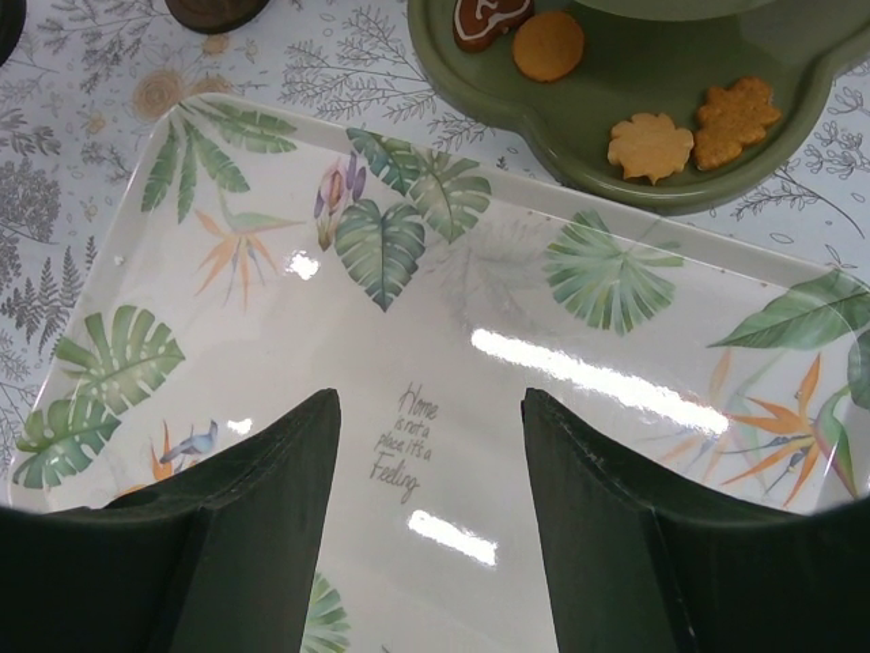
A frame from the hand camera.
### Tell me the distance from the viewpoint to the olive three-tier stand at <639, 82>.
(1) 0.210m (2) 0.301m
2

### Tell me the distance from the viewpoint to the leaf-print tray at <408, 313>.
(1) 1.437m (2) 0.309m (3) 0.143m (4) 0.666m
2

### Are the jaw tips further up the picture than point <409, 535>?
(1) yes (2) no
1

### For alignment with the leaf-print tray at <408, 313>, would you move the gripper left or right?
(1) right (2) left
2

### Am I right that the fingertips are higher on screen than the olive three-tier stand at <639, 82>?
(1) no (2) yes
1

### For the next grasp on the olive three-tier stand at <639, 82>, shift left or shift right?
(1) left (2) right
2

